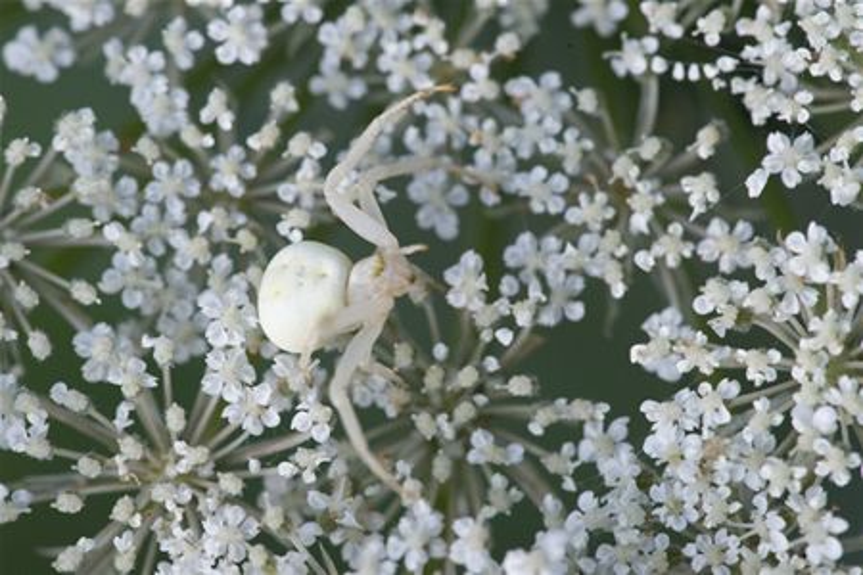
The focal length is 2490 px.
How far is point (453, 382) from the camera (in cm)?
14.4
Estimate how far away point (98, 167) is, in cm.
14.9
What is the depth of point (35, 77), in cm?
15.9
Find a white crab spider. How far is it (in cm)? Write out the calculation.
Pixel: (346, 286)
Edge pixels: (361, 459), (392, 106)
Span in the image = √((392 - 361)² + (459 - 106)²) = 354 px
True span ≈ 2.0 cm
Depth = focal length · true span / span in the image = 2490 · 2.0 / 354 = 14.1 cm
